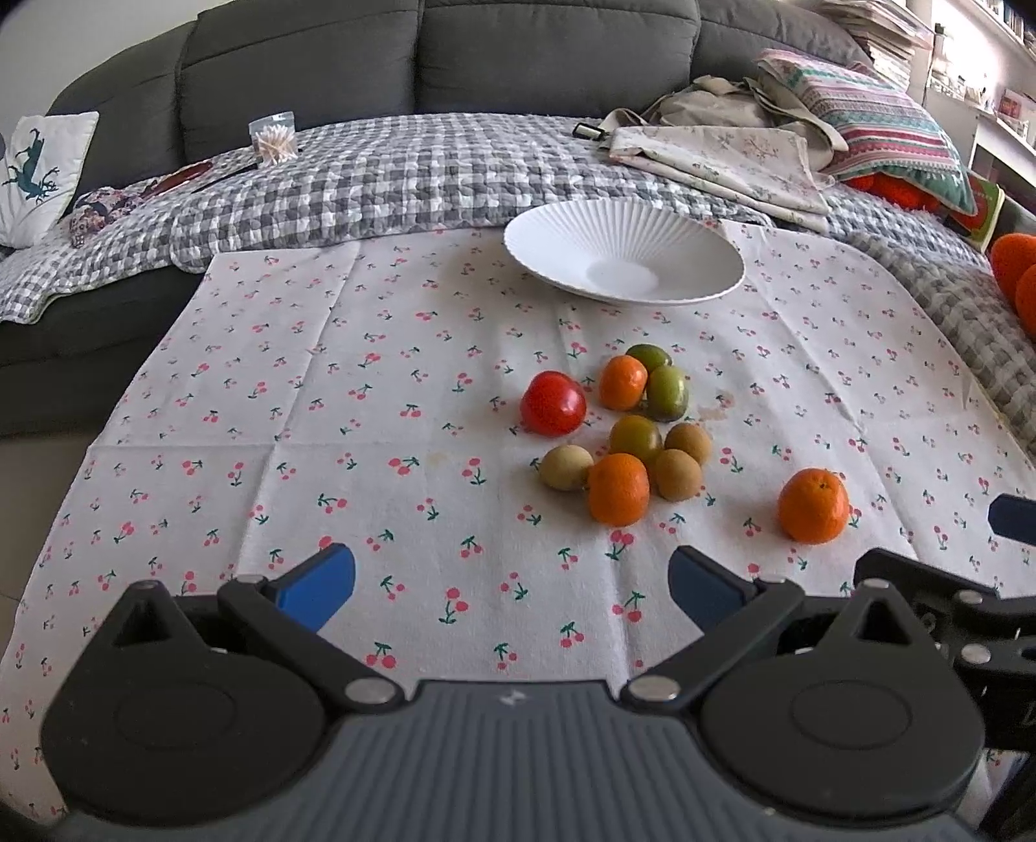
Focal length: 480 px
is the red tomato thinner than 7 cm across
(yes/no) Yes.
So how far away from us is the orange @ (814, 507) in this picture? About 21.0 cm.
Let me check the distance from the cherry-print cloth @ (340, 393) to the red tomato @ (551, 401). About 14.8 cm.
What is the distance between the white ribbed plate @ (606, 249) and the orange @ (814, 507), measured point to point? About 32.0 cm.
